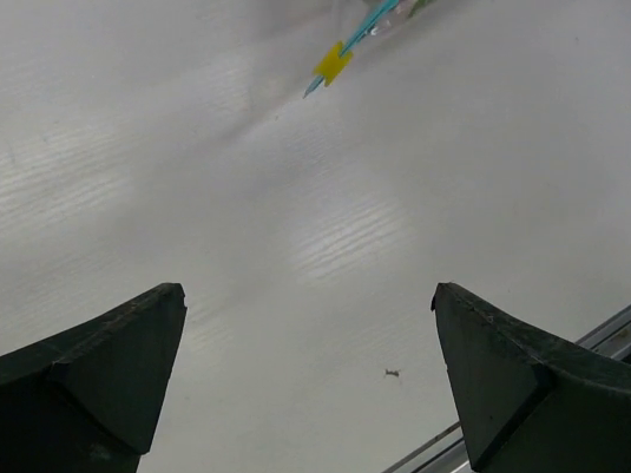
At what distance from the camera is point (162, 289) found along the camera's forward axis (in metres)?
0.137

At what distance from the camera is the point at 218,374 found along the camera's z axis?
291 millimetres

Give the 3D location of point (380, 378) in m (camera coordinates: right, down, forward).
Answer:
(0.047, 0.102, 0.330)

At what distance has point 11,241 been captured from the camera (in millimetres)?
245

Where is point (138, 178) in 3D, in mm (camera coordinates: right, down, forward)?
(-99, -32, 261)

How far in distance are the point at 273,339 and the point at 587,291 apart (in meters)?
0.274

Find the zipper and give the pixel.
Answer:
(382, 13)

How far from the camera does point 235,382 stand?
0.969 ft

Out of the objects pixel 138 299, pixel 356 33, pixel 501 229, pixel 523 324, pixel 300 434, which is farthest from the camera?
pixel 501 229

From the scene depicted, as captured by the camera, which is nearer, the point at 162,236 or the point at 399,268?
the point at 162,236

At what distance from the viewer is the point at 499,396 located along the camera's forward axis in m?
0.097

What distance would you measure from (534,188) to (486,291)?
89 mm

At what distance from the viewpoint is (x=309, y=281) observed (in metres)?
0.302

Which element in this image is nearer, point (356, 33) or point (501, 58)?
point (356, 33)

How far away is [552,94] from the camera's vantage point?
13.56 inches

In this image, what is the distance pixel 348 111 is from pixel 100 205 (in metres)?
0.158

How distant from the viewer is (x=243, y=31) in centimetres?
26.8

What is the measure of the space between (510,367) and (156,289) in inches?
3.85
